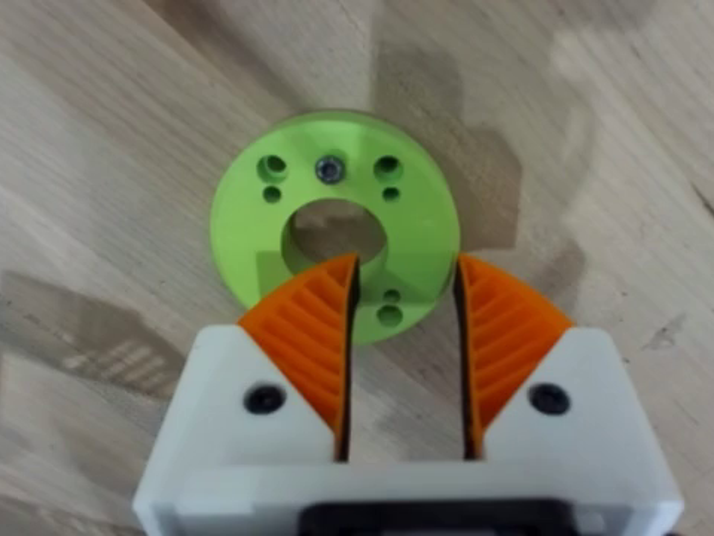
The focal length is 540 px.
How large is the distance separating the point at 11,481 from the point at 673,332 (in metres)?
0.326

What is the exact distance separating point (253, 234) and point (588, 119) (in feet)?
0.405

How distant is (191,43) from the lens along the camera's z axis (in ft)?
0.596

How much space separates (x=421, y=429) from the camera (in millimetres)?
258

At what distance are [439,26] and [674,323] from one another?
6.10 inches

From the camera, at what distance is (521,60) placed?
0.579ft

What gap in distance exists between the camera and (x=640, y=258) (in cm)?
20.8

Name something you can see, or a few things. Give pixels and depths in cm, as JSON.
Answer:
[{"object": "small screw", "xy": [330, 170], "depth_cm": 17.8}]

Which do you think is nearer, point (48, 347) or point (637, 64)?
point (637, 64)

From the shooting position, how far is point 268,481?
11.5 centimetres

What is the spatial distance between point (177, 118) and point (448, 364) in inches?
5.77

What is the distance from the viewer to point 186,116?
19.3 cm

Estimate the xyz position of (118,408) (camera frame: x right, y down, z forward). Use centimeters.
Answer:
(-11.0, 6.5, 26.2)

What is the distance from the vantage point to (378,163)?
18.1cm

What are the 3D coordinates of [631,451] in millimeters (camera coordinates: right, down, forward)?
(60, 40, 115)

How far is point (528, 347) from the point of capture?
0.158 meters

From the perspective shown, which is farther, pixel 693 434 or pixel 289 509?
pixel 693 434

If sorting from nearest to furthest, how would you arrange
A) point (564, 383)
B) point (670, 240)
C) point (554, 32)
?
point (564, 383), point (554, 32), point (670, 240)
